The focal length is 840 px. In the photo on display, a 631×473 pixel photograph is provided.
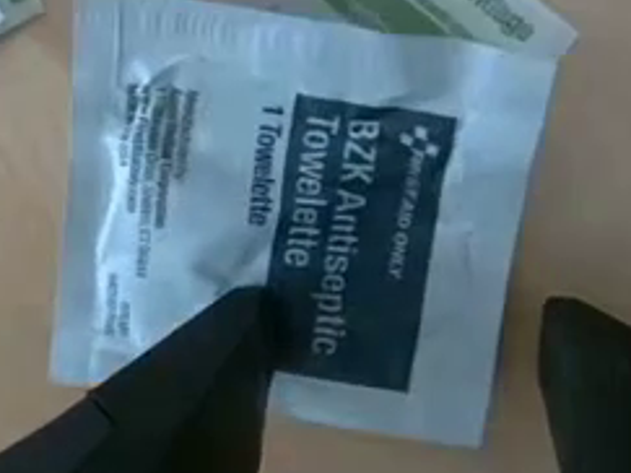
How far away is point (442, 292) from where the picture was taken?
10.3 centimetres

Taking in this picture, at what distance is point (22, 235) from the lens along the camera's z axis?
0.103 m

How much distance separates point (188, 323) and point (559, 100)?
5.2 centimetres

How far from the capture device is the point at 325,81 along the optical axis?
101mm

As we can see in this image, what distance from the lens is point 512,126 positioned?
0.102m

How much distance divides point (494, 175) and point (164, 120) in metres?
0.040

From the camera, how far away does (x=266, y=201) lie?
101mm

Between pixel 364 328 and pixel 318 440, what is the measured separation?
0.050ft

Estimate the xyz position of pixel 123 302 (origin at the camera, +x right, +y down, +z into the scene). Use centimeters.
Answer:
(-2.3, 0.8, 10.3)

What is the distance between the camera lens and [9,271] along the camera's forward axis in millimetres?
104

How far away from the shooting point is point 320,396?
0.104 metres

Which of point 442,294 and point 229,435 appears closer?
point 229,435

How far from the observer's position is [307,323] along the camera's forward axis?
0.336ft

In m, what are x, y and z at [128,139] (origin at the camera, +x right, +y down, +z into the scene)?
(-0.022, -0.012, 0.101)

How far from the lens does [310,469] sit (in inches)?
4.16

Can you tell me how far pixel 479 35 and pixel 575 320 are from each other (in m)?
0.036

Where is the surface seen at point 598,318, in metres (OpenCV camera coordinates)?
(0.033, 0.009, 0.097)

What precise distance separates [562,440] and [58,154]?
0.069 metres

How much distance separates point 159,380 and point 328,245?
30mm
